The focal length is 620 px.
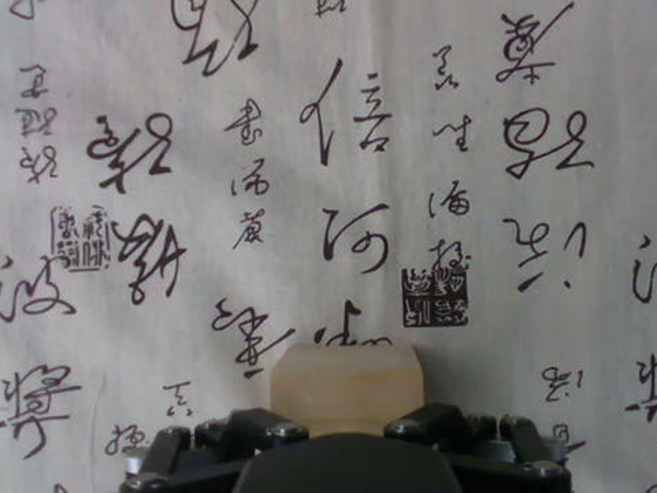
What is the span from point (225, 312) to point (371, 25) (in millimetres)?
155

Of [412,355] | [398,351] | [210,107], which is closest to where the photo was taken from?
[412,355]

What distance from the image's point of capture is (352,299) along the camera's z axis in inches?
11.64

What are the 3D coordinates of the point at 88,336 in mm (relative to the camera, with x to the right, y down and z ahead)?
(-116, 43, 306)

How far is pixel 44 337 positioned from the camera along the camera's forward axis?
0.31 m

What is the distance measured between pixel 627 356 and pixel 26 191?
11.75 inches

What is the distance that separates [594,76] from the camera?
0.946ft

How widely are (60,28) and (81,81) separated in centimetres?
2.8

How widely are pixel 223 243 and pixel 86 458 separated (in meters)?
0.12

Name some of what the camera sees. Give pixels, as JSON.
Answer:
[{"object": "small block", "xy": [345, 390]}]

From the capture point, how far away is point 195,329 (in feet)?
0.99

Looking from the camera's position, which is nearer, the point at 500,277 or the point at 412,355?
the point at 412,355

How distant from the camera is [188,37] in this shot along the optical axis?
301mm

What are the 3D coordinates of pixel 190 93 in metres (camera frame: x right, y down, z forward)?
(-0.066, -0.073, 0.300)

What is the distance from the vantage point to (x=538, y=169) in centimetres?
29.1

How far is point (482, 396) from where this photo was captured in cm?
29.4

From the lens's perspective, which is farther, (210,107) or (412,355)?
(210,107)

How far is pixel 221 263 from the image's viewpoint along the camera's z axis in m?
0.30
